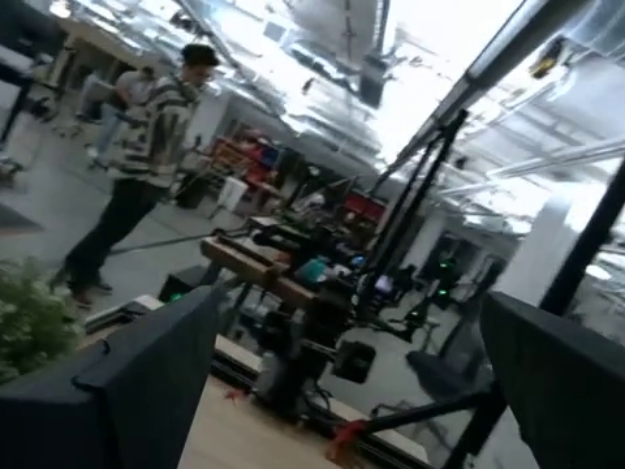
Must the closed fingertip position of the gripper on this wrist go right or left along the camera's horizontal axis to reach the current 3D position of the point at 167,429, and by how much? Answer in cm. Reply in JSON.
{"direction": "left", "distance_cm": 3.8}

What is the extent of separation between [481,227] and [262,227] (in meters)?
3.277

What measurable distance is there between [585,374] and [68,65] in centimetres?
526.3

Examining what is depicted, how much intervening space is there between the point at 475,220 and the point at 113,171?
3637mm

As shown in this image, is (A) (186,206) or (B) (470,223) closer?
(B) (470,223)

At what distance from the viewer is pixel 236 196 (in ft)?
16.879

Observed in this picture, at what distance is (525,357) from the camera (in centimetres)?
8.9

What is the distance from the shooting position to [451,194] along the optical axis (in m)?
4.584

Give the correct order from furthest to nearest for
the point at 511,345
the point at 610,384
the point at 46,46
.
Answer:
the point at 46,46
the point at 511,345
the point at 610,384

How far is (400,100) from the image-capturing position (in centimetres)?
460.5

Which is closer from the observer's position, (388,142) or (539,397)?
(539,397)

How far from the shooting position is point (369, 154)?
477.8 centimetres

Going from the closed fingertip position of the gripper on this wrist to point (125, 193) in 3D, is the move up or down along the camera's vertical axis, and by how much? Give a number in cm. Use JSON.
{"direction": "up", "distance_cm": 23.8}

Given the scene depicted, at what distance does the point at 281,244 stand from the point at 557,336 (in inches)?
72.53

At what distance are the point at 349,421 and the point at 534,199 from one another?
4.295 m

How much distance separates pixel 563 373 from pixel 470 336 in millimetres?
3412

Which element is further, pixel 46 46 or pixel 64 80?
pixel 64 80

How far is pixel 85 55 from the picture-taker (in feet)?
14.097

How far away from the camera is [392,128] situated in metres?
4.688

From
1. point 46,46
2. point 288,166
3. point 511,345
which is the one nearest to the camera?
point 511,345

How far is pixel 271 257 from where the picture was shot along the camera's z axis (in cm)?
188.8

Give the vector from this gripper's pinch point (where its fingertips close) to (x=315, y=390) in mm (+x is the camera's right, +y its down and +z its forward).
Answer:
(-4, 299, 751)

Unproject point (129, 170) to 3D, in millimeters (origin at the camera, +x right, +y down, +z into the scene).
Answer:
(-946, -333, 2187)

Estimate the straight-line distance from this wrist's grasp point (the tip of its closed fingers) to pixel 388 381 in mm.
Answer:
3509

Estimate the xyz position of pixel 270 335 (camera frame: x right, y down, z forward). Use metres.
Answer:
(-0.067, 0.161, 0.670)

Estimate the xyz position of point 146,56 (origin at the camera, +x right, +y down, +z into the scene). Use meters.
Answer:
(-1.783, -1.910, 4.539)

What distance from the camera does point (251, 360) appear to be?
3.060ft
